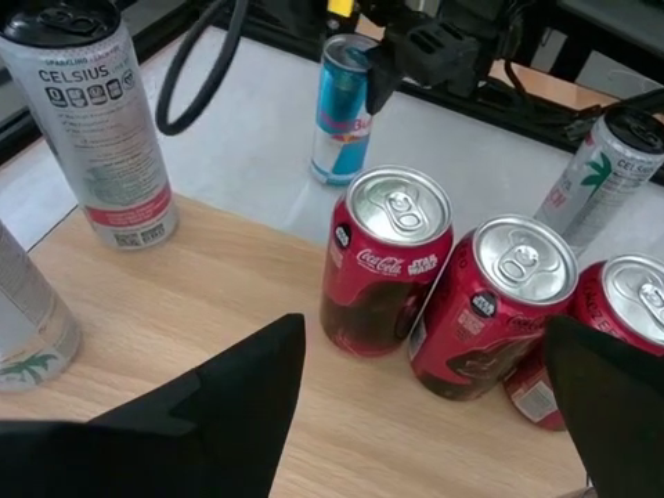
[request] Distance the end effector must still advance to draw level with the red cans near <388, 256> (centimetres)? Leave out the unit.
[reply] 10.4
